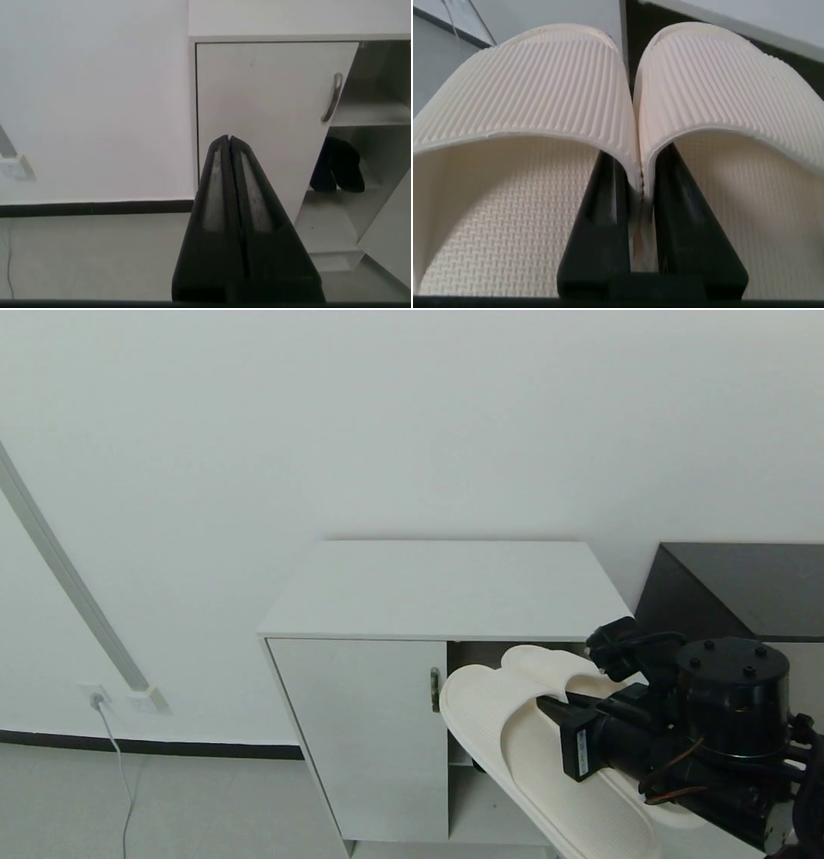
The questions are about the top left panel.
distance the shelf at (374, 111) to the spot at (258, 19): 14.9 inches
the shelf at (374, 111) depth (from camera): 25.6 inches
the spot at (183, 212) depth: 44.5 inches
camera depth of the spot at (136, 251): 40.3 inches
